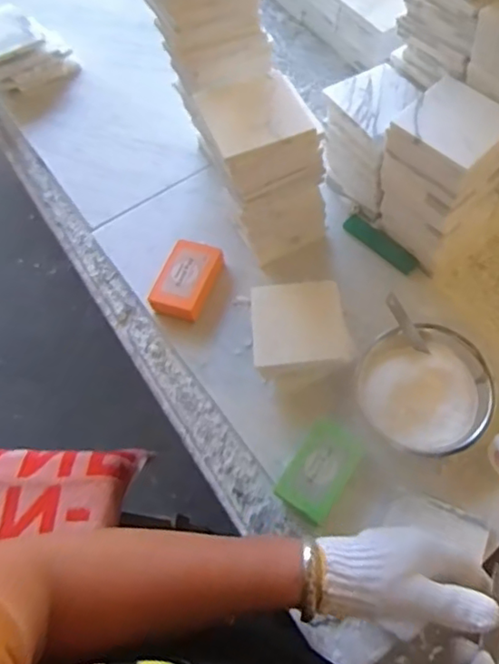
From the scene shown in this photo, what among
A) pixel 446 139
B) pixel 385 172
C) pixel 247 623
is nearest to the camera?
pixel 446 139

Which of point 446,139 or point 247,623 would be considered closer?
point 446,139

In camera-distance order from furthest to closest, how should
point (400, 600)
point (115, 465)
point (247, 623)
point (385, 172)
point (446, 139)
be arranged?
point (115, 465), point (247, 623), point (385, 172), point (446, 139), point (400, 600)

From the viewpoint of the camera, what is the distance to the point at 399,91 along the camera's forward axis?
650 mm

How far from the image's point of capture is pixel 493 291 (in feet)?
2.29

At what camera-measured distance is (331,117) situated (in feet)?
2.22

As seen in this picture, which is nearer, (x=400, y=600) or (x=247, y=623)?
(x=400, y=600)

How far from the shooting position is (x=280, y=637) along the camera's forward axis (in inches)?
27.74

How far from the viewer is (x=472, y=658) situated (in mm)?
451

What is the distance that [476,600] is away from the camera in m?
0.42

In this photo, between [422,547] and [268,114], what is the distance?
1.385 ft

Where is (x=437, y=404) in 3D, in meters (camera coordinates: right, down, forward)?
(0.207, 0.077, 0.611)

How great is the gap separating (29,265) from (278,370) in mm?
1297

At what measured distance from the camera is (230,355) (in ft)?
2.31

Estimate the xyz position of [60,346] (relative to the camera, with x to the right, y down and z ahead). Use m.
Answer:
(-0.487, 0.026, 1.667)

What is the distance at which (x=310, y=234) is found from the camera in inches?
29.22

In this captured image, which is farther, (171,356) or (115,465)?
(115,465)

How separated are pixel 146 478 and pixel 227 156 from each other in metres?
1.04

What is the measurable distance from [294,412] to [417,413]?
137mm

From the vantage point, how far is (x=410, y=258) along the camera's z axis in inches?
28.22

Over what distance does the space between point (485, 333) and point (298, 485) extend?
0.964 ft

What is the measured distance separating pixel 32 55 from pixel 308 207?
527 millimetres

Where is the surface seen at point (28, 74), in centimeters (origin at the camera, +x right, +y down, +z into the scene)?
(-33.2, -40.1, 92.1)
